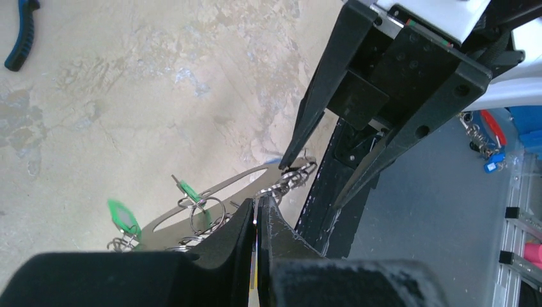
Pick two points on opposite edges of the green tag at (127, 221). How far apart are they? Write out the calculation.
Real span ~ 6.1 cm
Edges: (107, 203), (140, 233)
Span in the image = sqrt((140 - 107)**2 + (233 - 203)**2) = 45 px
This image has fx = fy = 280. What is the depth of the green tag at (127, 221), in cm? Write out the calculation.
Distance from the camera = focal length * real span / span in the image = 280 * 6.1 / 45 = 38.0 cm
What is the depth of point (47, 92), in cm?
37.2
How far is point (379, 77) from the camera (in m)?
0.187
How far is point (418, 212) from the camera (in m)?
0.574
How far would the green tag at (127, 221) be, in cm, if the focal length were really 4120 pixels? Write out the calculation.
Distance from the camera = focal length * real span / span in the image = 4120 * 6.1 / 45 = 558.5 cm
